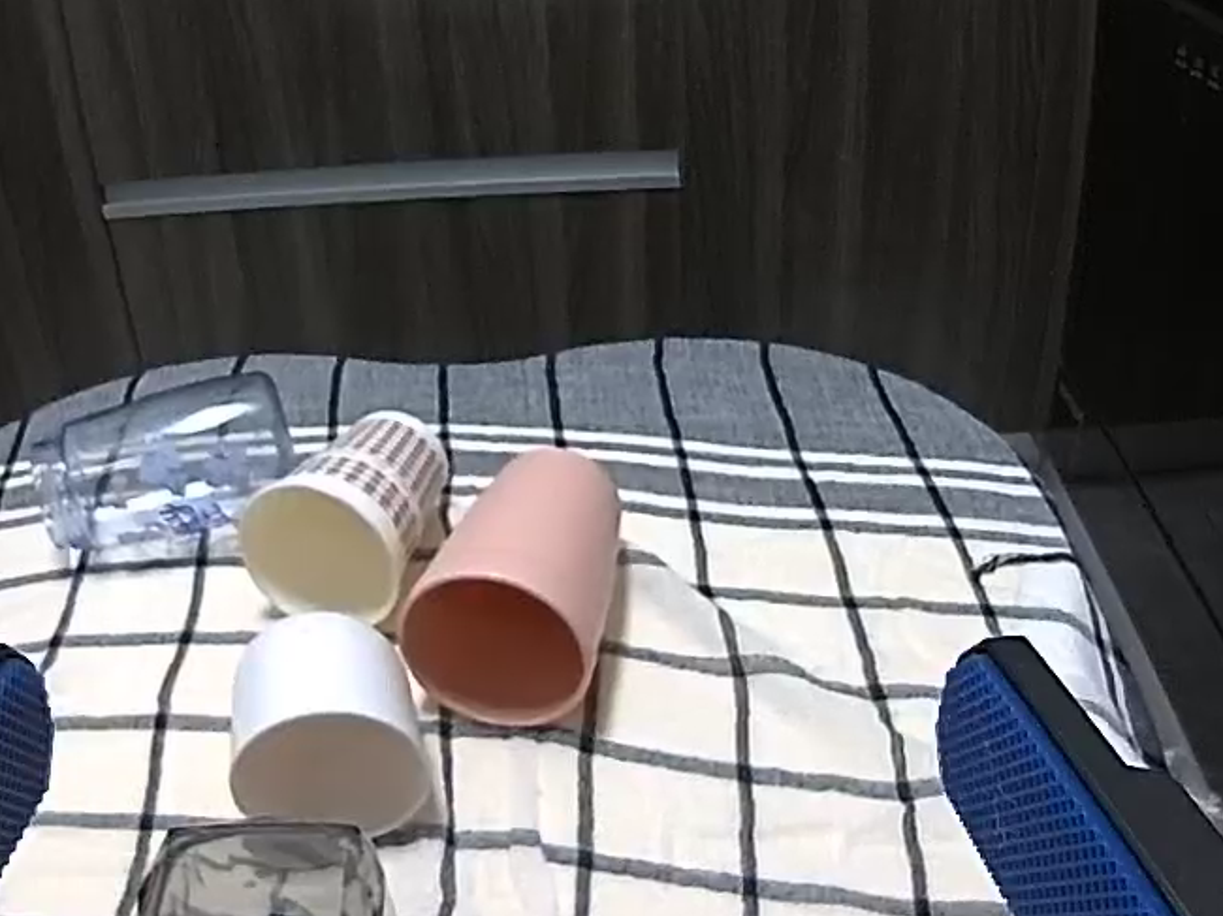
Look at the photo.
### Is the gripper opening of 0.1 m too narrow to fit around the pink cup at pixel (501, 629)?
Nope.

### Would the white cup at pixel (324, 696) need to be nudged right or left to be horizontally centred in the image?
Right.

